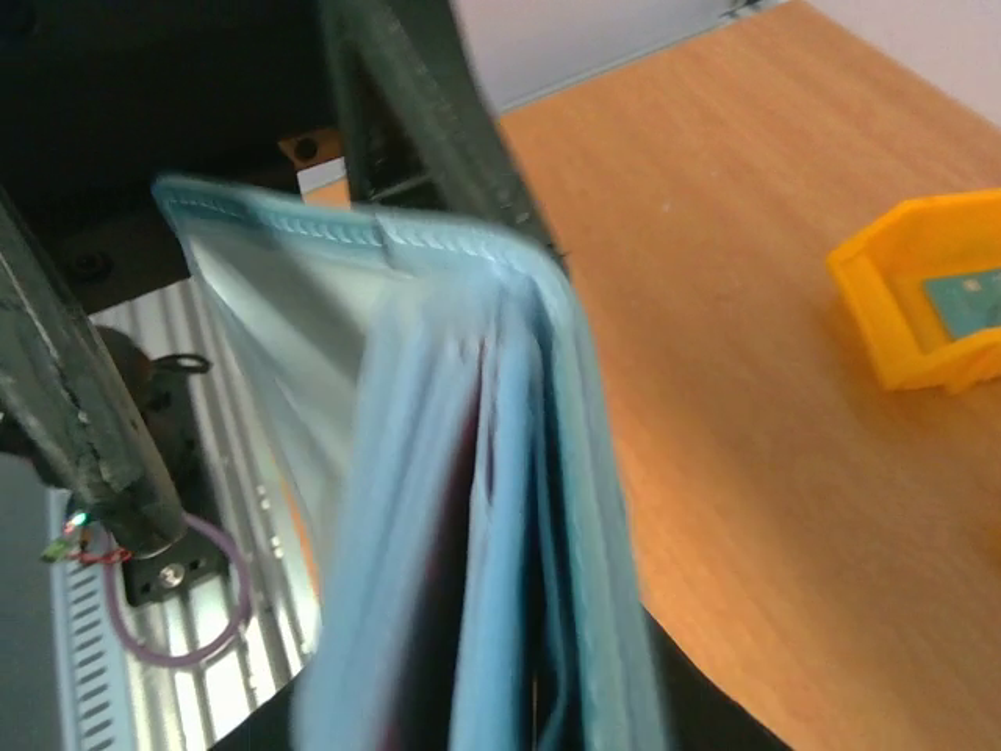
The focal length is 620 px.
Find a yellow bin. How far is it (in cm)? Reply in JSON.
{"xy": [918, 274], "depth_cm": 47.6}
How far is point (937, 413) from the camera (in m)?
0.428
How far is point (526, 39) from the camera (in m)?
0.667
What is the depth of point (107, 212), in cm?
11.5
